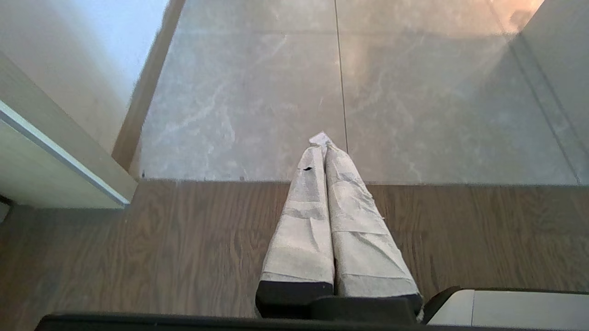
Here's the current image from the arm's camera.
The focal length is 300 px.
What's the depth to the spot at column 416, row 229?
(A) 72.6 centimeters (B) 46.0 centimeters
A
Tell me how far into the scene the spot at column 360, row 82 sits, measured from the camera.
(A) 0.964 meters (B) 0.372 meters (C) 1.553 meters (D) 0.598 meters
A
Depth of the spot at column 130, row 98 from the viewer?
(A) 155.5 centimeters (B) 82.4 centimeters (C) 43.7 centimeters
B
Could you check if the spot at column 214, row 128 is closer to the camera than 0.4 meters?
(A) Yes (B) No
B
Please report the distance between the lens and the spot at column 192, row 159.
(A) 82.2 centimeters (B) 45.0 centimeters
A
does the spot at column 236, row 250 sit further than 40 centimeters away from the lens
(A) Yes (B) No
A
